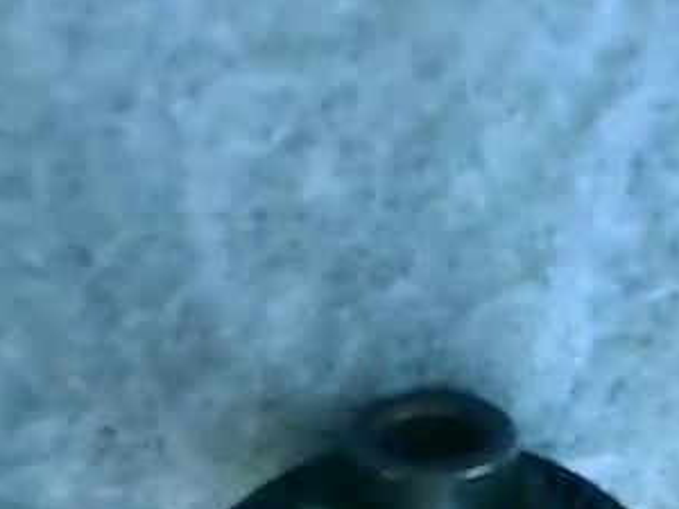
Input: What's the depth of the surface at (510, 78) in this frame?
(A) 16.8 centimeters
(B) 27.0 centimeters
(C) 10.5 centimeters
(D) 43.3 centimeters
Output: (C) 10.5 centimeters
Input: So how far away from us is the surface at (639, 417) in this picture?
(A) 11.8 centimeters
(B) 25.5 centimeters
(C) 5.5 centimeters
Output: (A) 11.8 centimeters
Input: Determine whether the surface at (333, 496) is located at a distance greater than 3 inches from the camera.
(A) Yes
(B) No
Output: (A) Yes
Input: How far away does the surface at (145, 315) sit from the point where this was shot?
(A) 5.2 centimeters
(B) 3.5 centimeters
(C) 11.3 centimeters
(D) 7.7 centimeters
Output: (C) 11.3 centimeters
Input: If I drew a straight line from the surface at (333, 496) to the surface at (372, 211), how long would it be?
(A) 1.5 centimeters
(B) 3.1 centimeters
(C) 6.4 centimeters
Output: (B) 3.1 centimeters
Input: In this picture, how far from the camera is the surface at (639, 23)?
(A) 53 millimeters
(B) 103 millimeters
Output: (B) 103 millimeters
